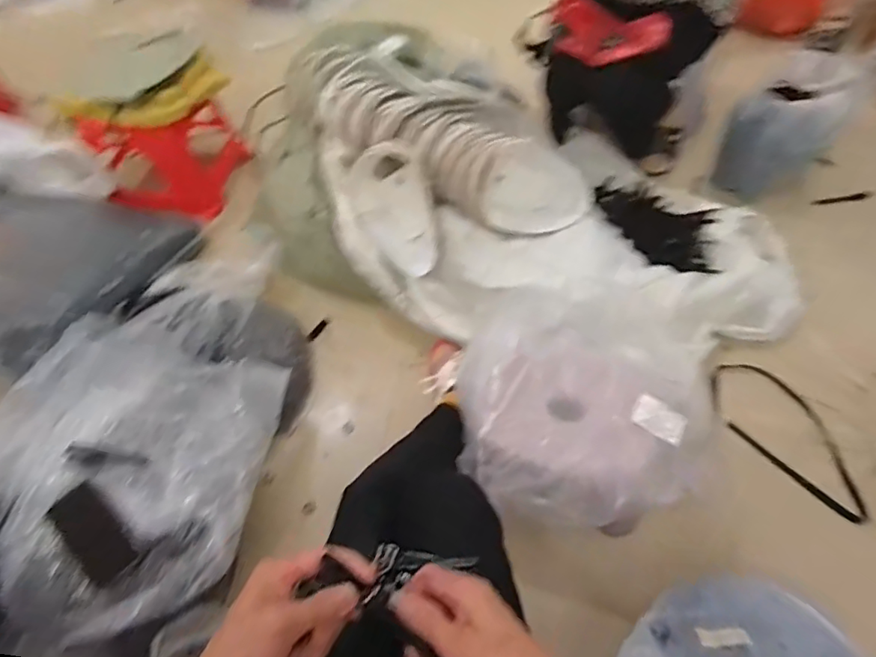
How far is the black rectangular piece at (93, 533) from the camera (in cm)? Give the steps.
Edges: (65, 494), (121, 573)
Actual size: about 13.8 cm
Size in the image = sqrt((121 - 65)^2 + (573 - 494)^2) = 97 px
Focal length: about 560 px
Depth = focal length * actual size / size in the image = 560 * 13.8 / 97 = 79.7 cm
